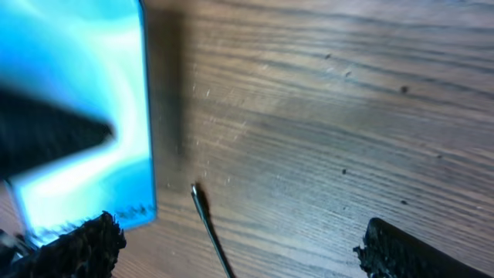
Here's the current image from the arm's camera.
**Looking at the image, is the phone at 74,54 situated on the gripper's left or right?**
left

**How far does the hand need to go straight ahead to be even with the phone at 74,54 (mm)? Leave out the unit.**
63

